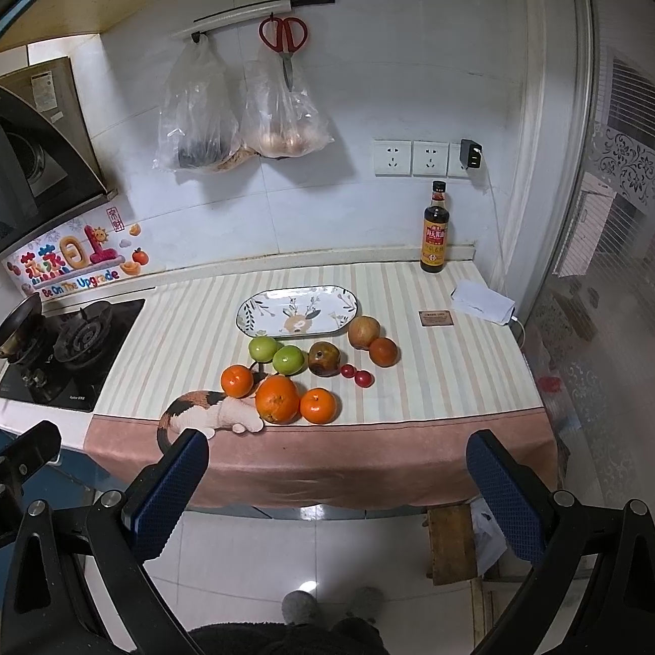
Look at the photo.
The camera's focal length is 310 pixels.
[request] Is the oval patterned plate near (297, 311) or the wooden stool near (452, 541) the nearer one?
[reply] The oval patterned plate, I think.
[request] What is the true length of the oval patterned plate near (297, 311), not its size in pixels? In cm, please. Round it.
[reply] Probably 29 centimeters.
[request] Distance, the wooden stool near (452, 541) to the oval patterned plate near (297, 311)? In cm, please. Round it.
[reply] Straight line: 89 centimeters.
